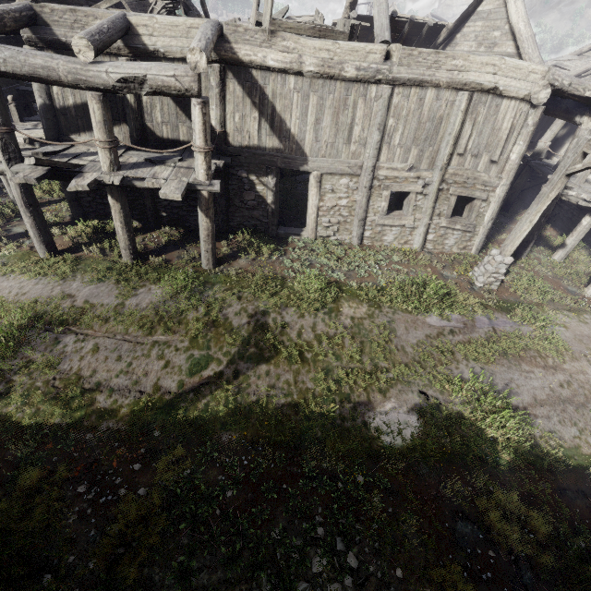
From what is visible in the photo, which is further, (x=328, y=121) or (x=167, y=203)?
(x=167, y=203)

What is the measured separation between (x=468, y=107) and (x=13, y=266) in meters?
13.9

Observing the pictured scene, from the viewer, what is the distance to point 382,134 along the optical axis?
30.0 ft

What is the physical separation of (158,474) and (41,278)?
6.37 metres

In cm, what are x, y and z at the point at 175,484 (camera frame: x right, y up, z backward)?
(-201, -318, -498)

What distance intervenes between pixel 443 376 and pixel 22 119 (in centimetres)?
1564

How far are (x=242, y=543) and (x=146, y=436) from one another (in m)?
2.52

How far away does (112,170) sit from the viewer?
742 centimetres

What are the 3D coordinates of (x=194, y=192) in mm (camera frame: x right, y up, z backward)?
(-3451, 3514, -10086)

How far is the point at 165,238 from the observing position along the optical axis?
1016 cm

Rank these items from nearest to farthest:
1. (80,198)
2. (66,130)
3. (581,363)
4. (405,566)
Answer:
(405,566) → (581,363) → (66,130) → (80,198)

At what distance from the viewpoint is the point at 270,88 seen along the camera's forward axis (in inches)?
330

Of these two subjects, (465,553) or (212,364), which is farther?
(212,364)

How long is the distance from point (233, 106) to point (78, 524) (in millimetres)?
9979

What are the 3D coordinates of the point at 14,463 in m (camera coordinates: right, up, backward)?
(-4.79, -2.86, -5.04)

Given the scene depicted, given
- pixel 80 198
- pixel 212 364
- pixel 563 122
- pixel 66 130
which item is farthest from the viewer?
pixel 563 122

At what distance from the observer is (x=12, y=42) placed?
921 cm

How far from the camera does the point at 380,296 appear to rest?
9.00 metres

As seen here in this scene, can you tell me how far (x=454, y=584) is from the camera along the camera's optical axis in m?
4.54

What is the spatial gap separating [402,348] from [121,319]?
280 inches

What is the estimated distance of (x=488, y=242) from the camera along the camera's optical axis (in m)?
12.9

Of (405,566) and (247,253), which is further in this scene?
(247,253)

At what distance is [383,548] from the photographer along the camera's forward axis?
15.7 ft
